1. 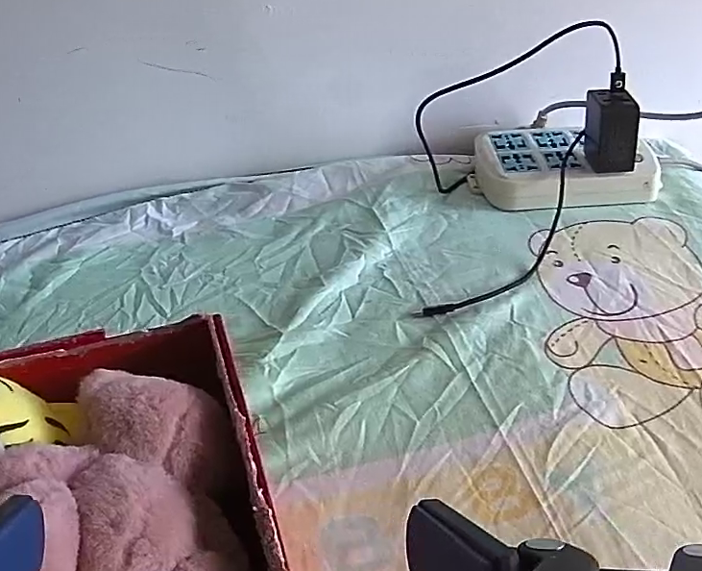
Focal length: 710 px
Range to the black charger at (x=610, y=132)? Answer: approximately 0.550m
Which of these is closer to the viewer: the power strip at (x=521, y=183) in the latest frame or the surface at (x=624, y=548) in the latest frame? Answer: the surface at (x=624, y=548) in the latest frame
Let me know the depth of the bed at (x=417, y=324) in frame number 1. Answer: approximately 0.486m
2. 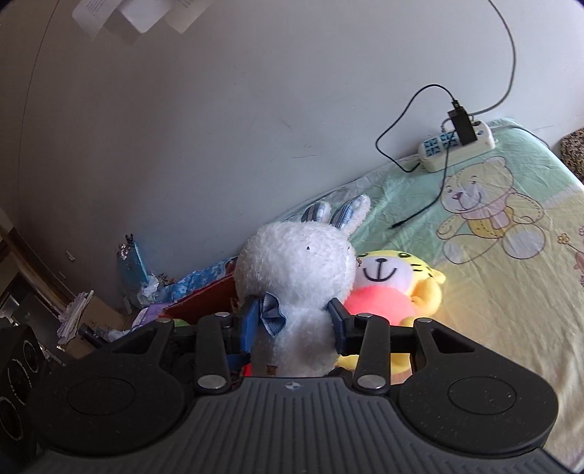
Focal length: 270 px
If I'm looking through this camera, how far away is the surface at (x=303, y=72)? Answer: approximately 0.511m
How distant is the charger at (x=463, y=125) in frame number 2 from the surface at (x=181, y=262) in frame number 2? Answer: approximately 1.023m
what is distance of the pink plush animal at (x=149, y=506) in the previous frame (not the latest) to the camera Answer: approximately 0.209m
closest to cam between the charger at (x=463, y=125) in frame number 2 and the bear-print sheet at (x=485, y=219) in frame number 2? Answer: the bear-print sheet
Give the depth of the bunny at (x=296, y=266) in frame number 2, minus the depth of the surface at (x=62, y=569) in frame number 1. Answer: -0.052m
